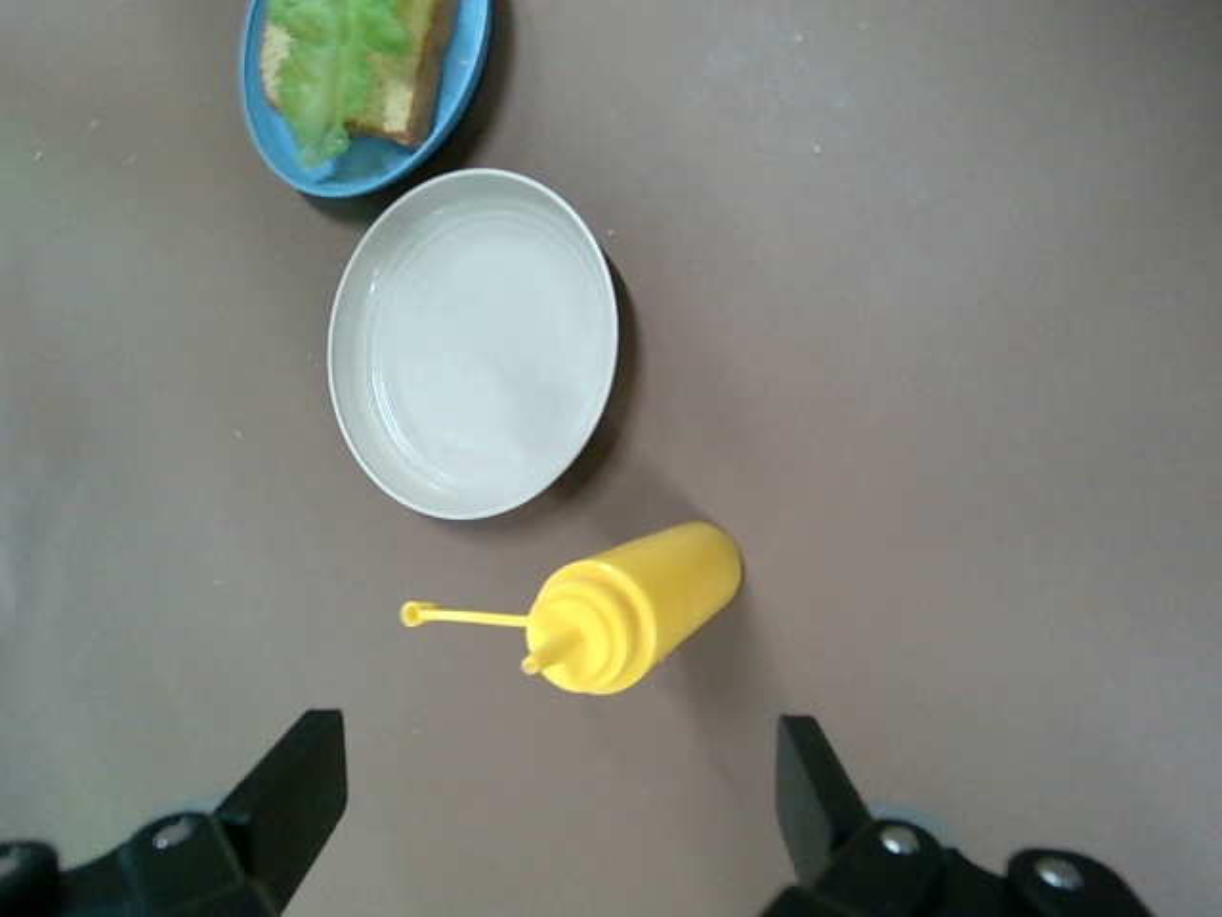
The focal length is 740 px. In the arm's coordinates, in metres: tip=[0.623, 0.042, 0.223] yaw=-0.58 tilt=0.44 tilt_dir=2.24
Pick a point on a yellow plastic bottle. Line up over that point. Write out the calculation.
Yellow plastic bottle: pixel (608, 616)
Where the gripper would land: (775, 587)
Offset right in the picture ≈ -0.027 m
Offset up in the picture ≈ 0.010 m (as if seen from straight overhead; perspective puts the point's pixel below the landing spot)
Picture right, in the arm's axes = (cos(yaw), sin(yaw)) = (cos(-0.58), sin(-0.58)) = (0.836, -0.548)
Picture up, in the arm's axes = (-sin(yaw), cos(yaw)) = (0.548, 0.836)
Move = offset right × picture right + offset up × picture up = -0.027 × (0.836, -0.548) + 0.010 × (0.548, 0.836) = (-0.017, 0.023) m
New position = tip + move = (0.623, 0.042) + (-0.017, 0.023) = (0.606, 0.065) m
Length of the move = √((-0.017)² + 0.023²) = 0.029 m
Lined up before moving (within 0.02 m)? 0.029 ≥ 0.02, so no
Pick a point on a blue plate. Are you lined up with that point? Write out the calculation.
Blue plate: pixel (375, 161)
Where the gripper would land: (775, 587)
Offset right in the picture ≈ -0.249 m
Offset up in the picture ≈ 0.259 m
Picture right, in the arm's axes = (cos(yaw), sin(yaw)) = (cos(-0.58), sin(-0.58)) = (0.836, -0.548)
Picture up, in the arm's axes = (-sin(yaw), cos(yaw)) = (0.548, 0.836)
Move = offset right × picture right + offset up × picture up = -0.249 × (0.836, -0.548) + 0.259 × (0.548, 0.836) = (-0.066, 0.353) m
New position = tip + move = (0.623, 0.042) + (-0.066, 0.353) = (0.557, 0.395) m
Length of the move = √((-0.066)² + 0.353²) = 0.359 m
Lined up (within 0.02 m)? 0.359 ≥ 0.02, so no
